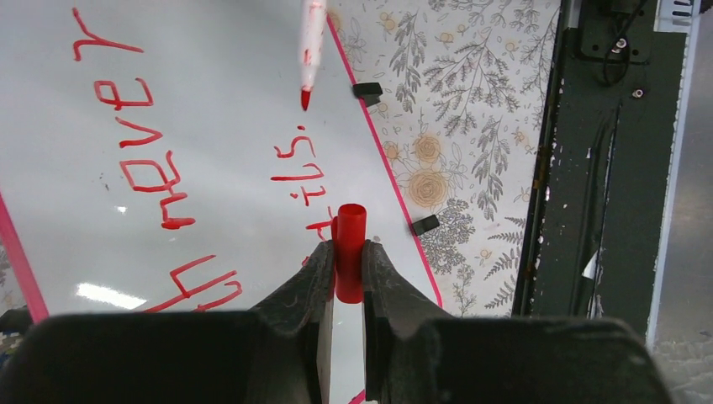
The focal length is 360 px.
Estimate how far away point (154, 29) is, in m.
0.24
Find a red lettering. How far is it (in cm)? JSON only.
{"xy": [117, 101], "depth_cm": 21.3}
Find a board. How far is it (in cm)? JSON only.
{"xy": [179, 181], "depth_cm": 22.5}
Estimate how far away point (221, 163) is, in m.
0.25
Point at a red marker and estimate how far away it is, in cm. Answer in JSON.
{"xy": [350, 231], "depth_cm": 13.5}
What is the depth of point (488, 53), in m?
0.38
